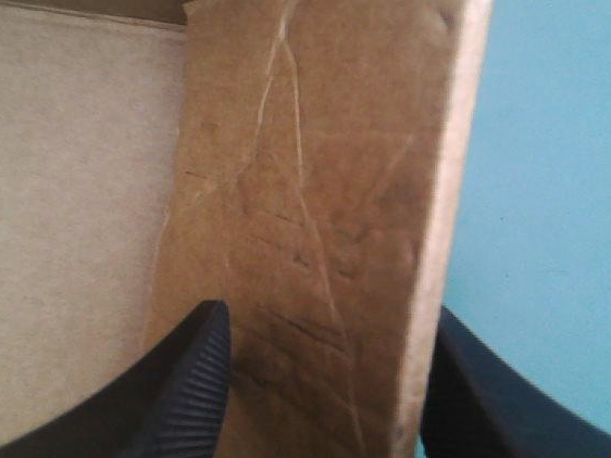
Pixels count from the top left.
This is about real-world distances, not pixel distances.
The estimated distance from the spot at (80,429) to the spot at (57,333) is 13.3 cm.
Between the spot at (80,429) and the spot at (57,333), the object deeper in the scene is the spot at (57,333).
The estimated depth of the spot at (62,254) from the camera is 19.1 cm.
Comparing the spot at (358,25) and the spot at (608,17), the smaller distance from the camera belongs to the spot at (358,25).
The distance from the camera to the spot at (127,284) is 19.1 cm.
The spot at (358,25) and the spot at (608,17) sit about 13.8 cm from each other.
